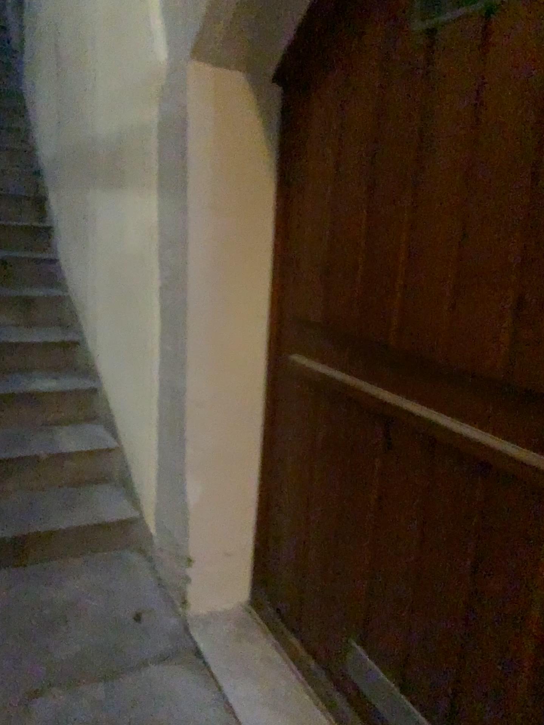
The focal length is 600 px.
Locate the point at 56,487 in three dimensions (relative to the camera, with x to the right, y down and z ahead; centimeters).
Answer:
(-88, 55, 249)

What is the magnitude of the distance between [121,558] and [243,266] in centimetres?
123

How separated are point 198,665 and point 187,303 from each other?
1062mm

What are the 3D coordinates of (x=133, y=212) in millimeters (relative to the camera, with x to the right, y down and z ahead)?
(-490, -506, 2152)

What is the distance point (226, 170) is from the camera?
5.63ft

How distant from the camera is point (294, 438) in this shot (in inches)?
68.1

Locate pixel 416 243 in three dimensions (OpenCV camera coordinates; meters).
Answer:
(0.30, -0.23, 1.25)

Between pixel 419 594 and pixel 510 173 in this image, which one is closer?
pixel 510 173

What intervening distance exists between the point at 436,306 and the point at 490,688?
2.38 feet

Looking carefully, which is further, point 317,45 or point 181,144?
point 181,144

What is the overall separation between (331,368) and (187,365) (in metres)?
0.48

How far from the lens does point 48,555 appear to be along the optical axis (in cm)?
225

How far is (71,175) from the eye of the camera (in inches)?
123

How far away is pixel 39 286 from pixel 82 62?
1269mm

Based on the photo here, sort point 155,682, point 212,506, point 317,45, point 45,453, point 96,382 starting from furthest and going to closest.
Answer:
1. point 96,382
2. point 45,453
3. point 212,506
4. point 155,682
5. point 317,45

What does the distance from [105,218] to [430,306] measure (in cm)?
170

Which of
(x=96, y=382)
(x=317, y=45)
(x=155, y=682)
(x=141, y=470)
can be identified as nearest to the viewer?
(x=317, y=45)

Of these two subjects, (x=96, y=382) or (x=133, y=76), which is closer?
(x=133, y=76)

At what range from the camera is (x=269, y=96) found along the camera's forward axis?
5.65ft

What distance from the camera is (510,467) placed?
1.05 metres

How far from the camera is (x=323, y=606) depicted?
5.33 feet

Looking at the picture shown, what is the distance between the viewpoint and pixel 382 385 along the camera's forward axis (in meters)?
1.38

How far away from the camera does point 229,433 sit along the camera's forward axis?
1.89 meters
